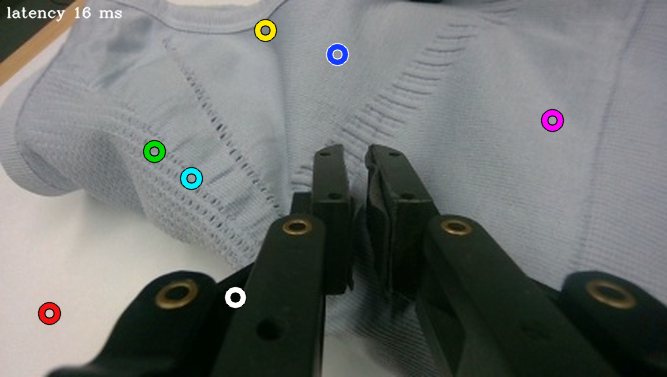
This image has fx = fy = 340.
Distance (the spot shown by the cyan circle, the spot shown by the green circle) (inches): 0.6
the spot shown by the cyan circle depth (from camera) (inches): 4.1
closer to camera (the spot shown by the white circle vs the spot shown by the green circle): spot shown by the white circle
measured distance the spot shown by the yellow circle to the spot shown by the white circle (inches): 5.0
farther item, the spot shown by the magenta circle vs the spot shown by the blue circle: spot shown by the blue circle
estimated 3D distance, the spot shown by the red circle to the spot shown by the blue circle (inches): 6.5
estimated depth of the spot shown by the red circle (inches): 5.8
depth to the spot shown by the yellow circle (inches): 6.0
